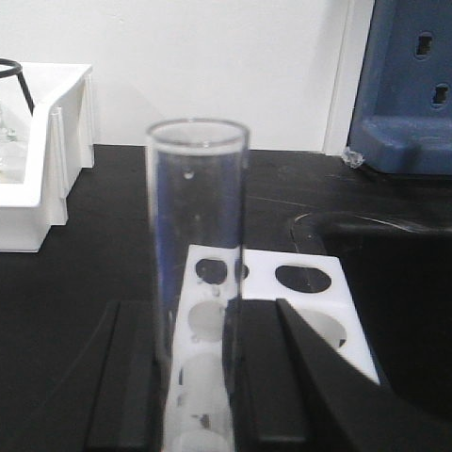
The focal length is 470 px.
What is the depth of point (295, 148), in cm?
62.4
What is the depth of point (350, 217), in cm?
45.6
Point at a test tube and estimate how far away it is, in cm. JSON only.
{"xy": [197, 208], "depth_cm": 8.7}
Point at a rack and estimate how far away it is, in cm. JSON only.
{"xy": [258, 259], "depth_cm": 25.5}
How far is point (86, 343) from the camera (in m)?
0.292
